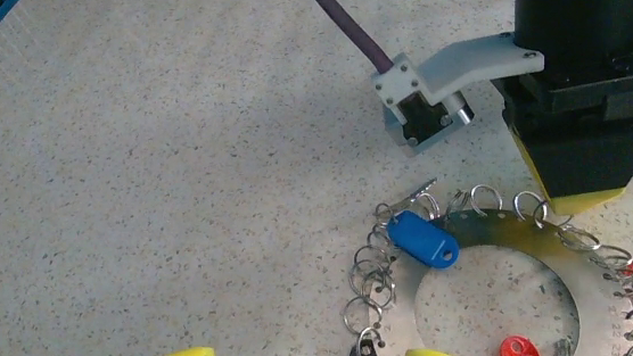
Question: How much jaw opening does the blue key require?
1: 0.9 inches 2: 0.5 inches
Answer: 1

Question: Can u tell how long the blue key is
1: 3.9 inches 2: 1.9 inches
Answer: 2

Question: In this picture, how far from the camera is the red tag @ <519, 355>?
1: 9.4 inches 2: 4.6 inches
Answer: 1

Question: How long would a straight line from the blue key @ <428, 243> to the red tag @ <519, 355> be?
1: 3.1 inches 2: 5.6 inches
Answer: 1

